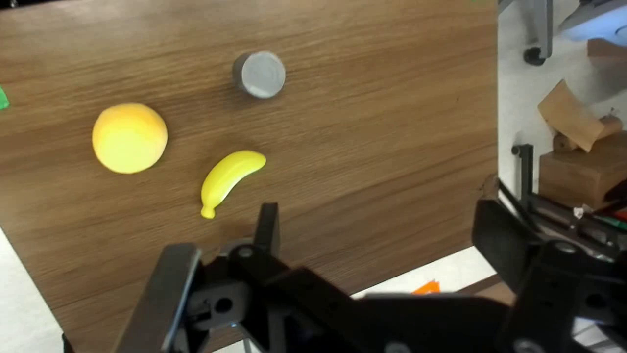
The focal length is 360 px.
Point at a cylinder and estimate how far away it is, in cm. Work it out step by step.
Pixel: (263, 75)
Endpoints: (259, 51), (259, 97)
Span in pixels = 97 - 51 = 46 px
Physical span: about 4.2 cm
Depth = focal length * physical span / span in pixels = 360 * 4.2 / 46 = 32.9 cm
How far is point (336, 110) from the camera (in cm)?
43.9
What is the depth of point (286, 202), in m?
0.451
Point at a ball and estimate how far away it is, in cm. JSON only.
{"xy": [130, 138], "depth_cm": 32.9}
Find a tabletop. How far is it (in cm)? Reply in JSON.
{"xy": [372, 122], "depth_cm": 45.9}
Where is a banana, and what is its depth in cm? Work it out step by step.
Pixel: (223, 179)
Endpoints: (202, 204), (254, 151)
Span in pixels = sqrt((254 - 202)^2 + (204 - 151)^2) = 74 px
Physical span: about 8.4 cm
Depth = focal length * physical span / span in pixels = 360 * 8.4 / 74 = 40.9 cm
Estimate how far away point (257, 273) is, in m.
0.103
